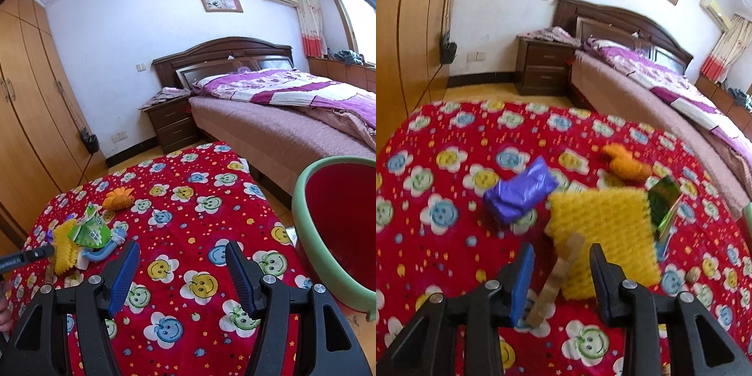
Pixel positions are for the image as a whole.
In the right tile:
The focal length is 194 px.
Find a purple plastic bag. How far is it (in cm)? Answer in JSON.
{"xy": [519, 195], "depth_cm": 15.7}
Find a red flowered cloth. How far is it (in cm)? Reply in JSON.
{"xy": [441, 154], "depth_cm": 19.1}
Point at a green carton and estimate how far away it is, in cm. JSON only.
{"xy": [666, 202], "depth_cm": 14.6}
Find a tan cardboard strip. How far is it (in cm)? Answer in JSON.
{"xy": [557, 283], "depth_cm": 12.3}
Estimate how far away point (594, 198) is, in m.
0.138
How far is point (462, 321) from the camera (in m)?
0.060
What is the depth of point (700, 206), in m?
0.243
